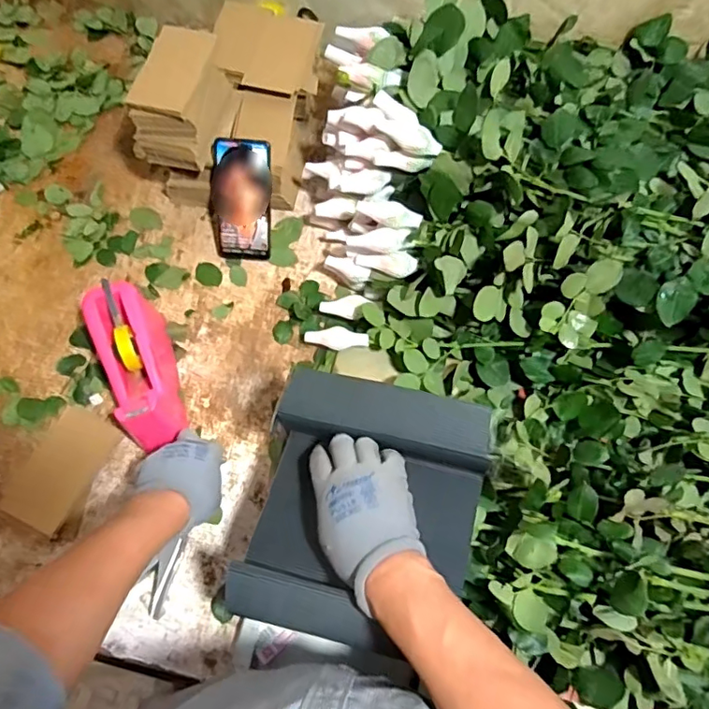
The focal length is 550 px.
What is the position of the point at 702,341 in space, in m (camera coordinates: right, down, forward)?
(0.432, -0.016, 0.675)

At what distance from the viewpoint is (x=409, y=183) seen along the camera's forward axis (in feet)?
2.304

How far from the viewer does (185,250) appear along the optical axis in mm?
819

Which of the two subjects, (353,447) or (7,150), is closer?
(353,447)

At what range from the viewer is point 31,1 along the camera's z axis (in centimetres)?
102.2

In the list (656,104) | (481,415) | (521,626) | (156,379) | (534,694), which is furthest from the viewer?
(656,104)

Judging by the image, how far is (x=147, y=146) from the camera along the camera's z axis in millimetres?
727

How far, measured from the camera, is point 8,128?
2.911ft

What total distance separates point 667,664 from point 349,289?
571mm

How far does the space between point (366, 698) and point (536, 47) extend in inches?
37.01

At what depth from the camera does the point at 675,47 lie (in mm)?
813

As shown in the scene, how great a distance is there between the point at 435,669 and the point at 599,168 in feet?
1.879

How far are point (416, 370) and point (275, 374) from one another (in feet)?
0.642

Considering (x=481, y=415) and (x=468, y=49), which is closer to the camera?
(x=481, y=415)

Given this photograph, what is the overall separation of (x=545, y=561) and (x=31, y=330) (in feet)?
2.353

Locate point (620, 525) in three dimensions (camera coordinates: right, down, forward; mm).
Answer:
(261, 167, 535)

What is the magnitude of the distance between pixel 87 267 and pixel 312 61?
460 millimetres

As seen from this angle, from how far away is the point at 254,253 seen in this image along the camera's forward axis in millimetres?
807

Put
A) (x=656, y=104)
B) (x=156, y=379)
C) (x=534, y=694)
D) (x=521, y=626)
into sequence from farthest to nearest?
(x=656, y=104) → (x=156, y=379) → (x=521, y=626) → (x=534, y=694)

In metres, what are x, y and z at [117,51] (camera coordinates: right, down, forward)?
(-0.426, -0.544, 0.981)

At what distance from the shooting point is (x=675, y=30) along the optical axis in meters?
0.823

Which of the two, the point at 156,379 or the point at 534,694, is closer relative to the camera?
the point at 534,694

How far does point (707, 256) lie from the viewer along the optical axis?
621 mm
